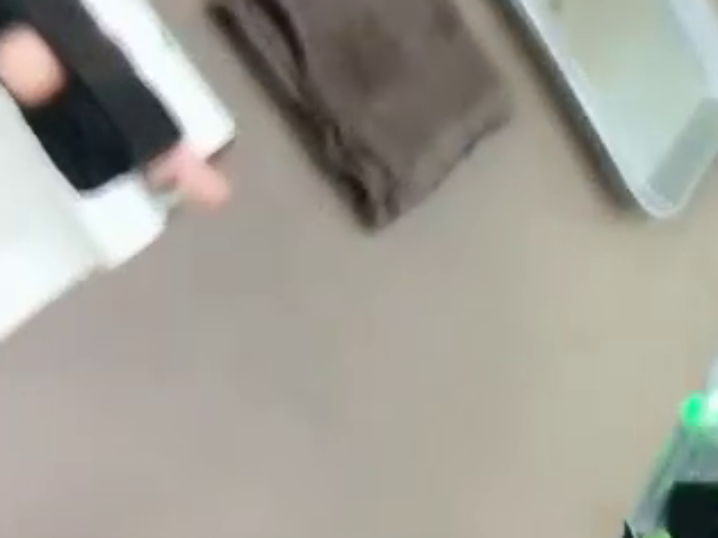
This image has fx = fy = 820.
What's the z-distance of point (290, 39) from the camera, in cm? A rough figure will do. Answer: 43cm.
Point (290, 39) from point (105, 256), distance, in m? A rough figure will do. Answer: 0.21m.
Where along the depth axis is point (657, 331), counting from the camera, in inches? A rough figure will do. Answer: 24in.
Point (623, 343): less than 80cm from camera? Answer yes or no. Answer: Yes.
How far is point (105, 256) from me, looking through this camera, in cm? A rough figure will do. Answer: 27cm.
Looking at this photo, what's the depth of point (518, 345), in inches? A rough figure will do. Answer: 20in.
